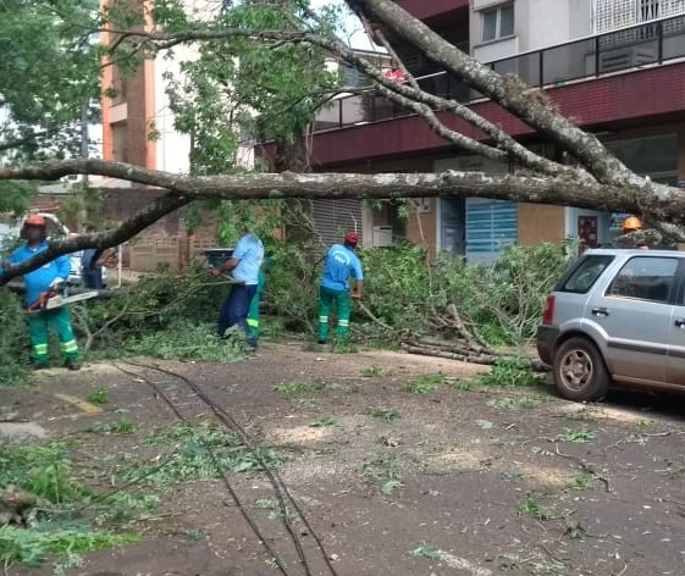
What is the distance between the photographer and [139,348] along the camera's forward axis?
39.4 feet

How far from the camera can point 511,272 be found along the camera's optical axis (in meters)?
13.8

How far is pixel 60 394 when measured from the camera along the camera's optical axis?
9323 mm

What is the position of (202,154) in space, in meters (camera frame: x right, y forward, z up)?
(-2.17, 13.84, 2.07)

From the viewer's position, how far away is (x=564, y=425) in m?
8.13

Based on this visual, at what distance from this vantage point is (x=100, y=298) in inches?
494

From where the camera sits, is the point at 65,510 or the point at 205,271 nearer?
the point at 65,510

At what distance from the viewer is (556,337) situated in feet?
31.2

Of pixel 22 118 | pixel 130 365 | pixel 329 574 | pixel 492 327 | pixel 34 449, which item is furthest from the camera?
pixel 22 118

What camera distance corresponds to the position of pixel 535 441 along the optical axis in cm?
754

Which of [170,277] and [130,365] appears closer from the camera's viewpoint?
[130,365]

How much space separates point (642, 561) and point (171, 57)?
36.9 ft

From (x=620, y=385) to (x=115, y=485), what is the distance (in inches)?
206

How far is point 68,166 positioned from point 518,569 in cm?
311

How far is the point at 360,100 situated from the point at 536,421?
1593 centimetres

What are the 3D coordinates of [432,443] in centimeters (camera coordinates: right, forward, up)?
(75, 743, -130)

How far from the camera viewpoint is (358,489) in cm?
618

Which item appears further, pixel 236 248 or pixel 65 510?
pixel 236 248

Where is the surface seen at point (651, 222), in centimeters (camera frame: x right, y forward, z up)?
(84, 240, 18)

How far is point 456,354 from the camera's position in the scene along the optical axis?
12.2m

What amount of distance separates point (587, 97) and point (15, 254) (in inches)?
416

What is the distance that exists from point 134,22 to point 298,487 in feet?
34.5

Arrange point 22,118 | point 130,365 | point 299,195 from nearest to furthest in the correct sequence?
1. point 299,195
2. point 130,365
3. point 22,118
